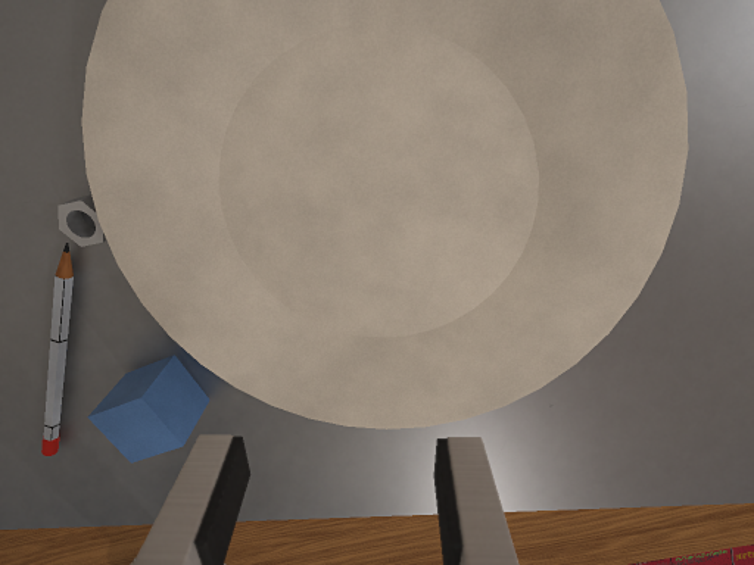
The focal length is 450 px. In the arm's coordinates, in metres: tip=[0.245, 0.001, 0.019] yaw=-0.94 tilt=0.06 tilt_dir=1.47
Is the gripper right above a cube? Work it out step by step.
Cube: at (150, 409)
Going straight down, the gripper lands at: (373, 262)
Gap right in the image ~ -0.102 m
Gap up in the image ~ -0.064 m
Image right, in the arm's axes = (cos(yaw), sin(yaw)) = (cos(-0.94), sin(-0.94)) = (0.590, -0.808)
Image up, in the arm's axes = (-sin(yaw), cos(yaw)) = (0.808, 0.590)
Move = gap right * image right + gap up * image up = -0.102 * (0.590, -0.808) + (-0.064) * (0.808, 0.590) = (-0.112, 0.045) m
New position = tip + move = (0.245, 0.001) + (-0.112, 0.045) = (0.133, 0.046) m
Distance to move = sqrt((-0.112)**2 + 0.045**2) = 0.121 m
Lined up (within 0.02 m)? 0.121 >= 0.02, so no
